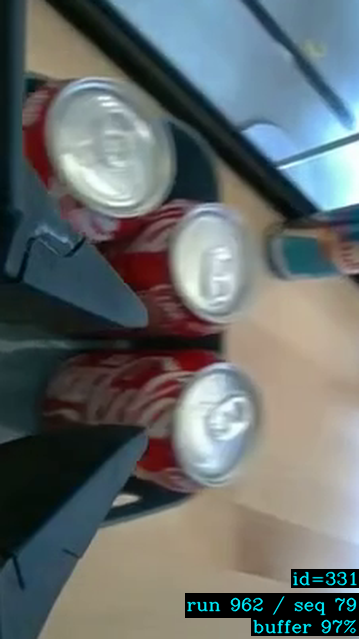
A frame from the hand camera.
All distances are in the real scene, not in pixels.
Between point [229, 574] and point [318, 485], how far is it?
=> roughly 0.122 meters
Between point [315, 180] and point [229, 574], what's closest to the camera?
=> point [229, 574]
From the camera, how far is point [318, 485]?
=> roughly 0.465 meters
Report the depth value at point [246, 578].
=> roughly 0.405 meters
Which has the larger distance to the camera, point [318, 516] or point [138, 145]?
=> point [318, 516]
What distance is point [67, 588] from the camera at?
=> roughly 0.315 meters
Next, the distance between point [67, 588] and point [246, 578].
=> roughly 0.157 meters
